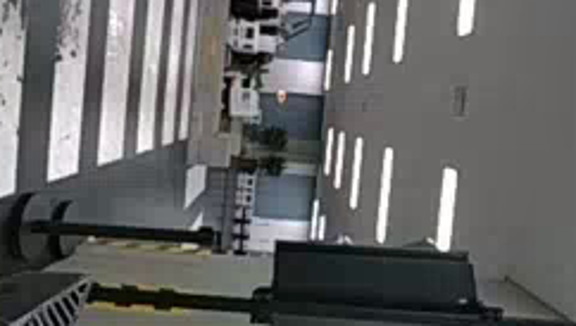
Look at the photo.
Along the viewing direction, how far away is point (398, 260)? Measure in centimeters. 186.8 cm
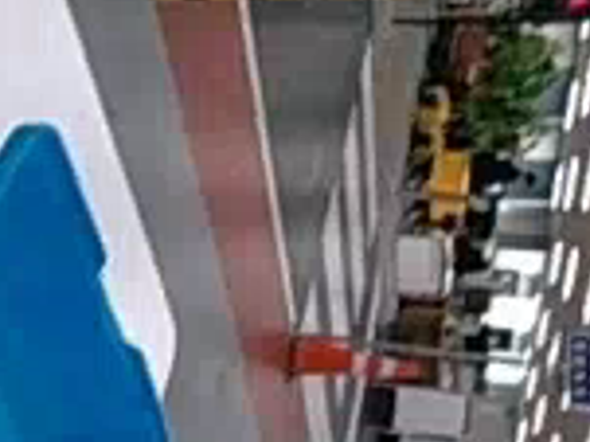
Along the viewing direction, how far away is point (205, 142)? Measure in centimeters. 335.2 cm
